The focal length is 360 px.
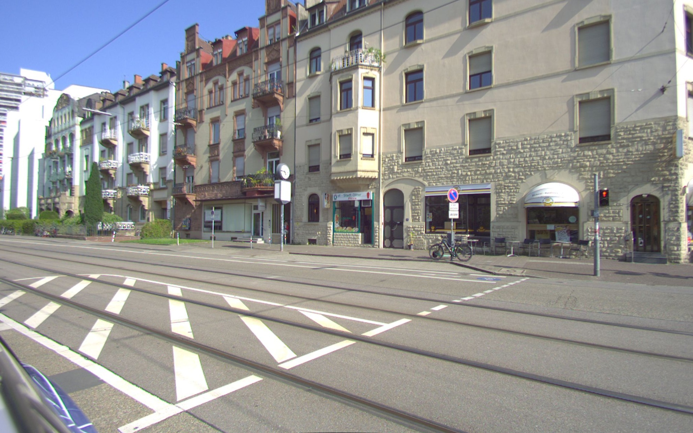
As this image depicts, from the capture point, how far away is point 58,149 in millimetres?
54575

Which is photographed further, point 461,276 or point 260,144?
point 260,144

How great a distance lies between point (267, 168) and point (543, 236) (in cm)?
1988

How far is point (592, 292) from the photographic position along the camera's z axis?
8719 mm

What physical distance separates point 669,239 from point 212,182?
102 feet

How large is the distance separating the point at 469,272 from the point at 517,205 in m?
6.54

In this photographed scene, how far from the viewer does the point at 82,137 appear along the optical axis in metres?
51.0

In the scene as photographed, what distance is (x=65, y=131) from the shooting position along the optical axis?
5305 centimetres

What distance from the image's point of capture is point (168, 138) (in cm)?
3684

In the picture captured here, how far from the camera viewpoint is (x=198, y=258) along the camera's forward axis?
712 inches

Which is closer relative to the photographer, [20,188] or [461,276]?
[461,276]

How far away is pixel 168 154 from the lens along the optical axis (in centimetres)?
3664

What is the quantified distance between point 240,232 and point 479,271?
21479 millimetres

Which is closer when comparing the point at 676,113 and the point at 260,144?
the point at 676,113

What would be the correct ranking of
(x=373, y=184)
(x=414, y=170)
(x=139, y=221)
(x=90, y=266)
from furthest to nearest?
(x=139, y=221)
(x=373, y=184)
(x=414, y=170)
(x=90, y=266)

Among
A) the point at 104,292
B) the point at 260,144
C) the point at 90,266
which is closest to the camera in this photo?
the point at 104,292

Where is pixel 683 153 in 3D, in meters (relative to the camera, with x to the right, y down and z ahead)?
(12.98, -2.29, 13.66)

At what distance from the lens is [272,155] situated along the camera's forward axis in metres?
30.4

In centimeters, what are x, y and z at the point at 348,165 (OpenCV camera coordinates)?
(49, -300, 2256)

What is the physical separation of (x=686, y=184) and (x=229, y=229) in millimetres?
28887

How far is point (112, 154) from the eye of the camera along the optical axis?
44320 mm

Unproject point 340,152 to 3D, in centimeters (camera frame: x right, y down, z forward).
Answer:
(-3, -389, 2310)

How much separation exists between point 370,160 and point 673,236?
14.6 metres
